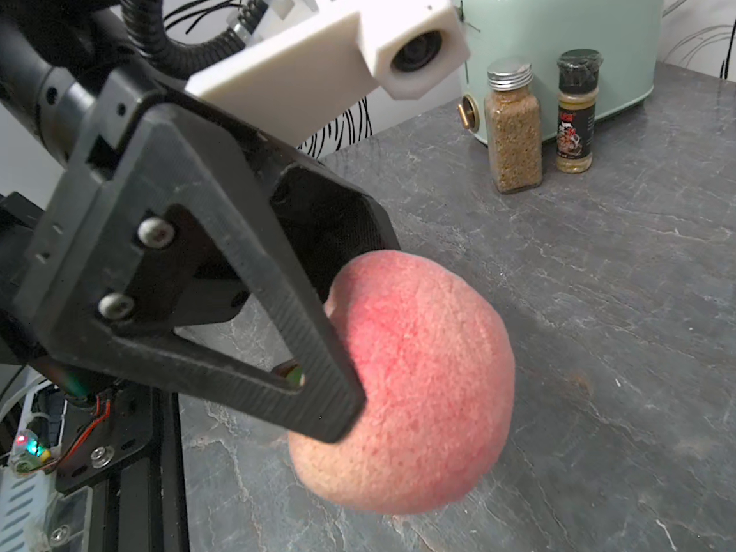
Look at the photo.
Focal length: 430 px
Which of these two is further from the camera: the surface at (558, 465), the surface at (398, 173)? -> the surface at (398, 173)
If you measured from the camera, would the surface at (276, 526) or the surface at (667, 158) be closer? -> the surface at (276, 526)
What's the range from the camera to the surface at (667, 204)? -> 369 millimetres
